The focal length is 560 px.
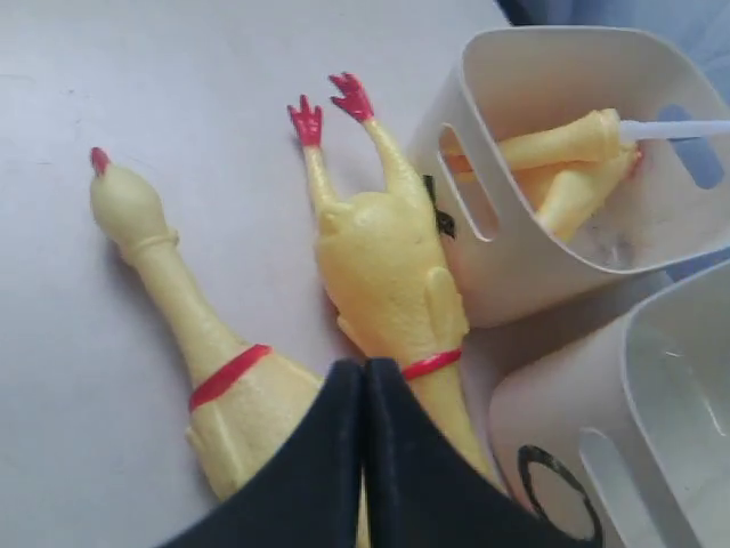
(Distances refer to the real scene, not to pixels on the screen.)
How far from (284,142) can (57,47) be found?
174 mm

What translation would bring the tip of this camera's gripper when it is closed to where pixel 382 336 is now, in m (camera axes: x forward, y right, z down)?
(0.227, 0.013, 0.021)

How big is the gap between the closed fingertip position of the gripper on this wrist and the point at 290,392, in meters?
0.19

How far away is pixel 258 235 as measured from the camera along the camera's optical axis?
0.40 meters

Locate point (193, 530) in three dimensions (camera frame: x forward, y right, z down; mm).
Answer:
(62, -19, 31)

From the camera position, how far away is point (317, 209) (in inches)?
16.20

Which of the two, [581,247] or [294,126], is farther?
[581,247]

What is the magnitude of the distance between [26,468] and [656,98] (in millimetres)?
534

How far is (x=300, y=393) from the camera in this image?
0.30 m

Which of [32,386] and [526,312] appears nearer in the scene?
[32,386]

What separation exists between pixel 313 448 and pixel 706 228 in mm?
466

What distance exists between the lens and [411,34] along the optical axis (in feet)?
1.84

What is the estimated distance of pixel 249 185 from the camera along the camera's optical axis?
0.42 metres

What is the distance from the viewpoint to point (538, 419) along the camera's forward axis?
0.35m

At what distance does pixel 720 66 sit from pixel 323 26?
43.0cm

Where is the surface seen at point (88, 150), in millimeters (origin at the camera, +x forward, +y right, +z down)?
(382, -185, -67)

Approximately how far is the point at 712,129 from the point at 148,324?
41.0cm

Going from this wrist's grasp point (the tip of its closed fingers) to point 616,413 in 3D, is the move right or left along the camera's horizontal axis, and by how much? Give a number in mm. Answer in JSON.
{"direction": "right", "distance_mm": 129}

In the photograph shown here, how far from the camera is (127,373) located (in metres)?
0.33

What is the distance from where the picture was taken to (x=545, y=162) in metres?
0.43

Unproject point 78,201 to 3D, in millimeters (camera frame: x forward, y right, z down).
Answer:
(364, -183, -31)

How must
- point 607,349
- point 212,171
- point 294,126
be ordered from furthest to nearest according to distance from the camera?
point 294,126 > point 212,171 > point 607,349

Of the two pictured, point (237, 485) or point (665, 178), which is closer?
point (237, 485)

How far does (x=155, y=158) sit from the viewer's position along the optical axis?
399 mm

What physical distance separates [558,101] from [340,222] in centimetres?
23.9

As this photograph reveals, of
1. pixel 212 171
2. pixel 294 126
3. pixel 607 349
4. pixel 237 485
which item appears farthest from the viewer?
pixel 294 126

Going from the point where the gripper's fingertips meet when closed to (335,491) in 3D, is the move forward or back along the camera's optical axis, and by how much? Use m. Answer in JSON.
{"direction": "back", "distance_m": 0.050}
